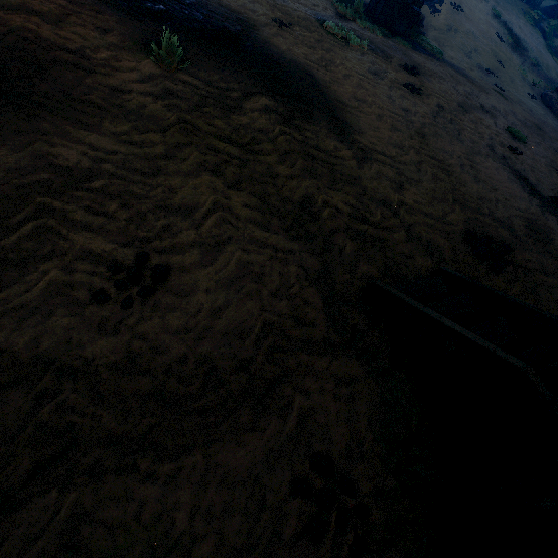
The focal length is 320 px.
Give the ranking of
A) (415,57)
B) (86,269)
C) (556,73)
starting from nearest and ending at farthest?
(86,269), (415,57), (556,73)

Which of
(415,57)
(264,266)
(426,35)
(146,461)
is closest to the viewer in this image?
(146,461)

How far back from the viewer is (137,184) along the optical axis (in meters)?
3.11

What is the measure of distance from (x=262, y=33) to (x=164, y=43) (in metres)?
2.95

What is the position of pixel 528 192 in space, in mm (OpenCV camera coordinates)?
(5559, -1919, 6895)

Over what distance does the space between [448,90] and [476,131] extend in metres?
2.14

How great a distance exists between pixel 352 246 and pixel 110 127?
9.35 feet

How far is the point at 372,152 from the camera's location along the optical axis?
5243 millimetres

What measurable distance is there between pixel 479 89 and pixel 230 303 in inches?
521

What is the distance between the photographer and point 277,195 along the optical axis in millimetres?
3752

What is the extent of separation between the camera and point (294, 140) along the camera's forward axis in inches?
180

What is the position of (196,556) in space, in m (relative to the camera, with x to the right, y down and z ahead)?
(-0.44, 1.49, 1.77)

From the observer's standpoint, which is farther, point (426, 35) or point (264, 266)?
point (426, 35)

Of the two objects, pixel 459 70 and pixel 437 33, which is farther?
pixel 437 33

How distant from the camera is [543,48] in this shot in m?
20.3

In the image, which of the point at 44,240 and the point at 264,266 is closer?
the point at 44,240

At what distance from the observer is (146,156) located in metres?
3.36

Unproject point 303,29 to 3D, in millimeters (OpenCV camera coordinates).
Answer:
(583, -5798, 7440)

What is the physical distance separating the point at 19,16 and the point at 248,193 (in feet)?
11.3

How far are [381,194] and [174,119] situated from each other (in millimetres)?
2876

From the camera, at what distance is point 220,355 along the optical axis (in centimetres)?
246

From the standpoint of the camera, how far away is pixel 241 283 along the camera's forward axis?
2898mm

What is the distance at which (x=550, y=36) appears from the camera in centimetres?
2206
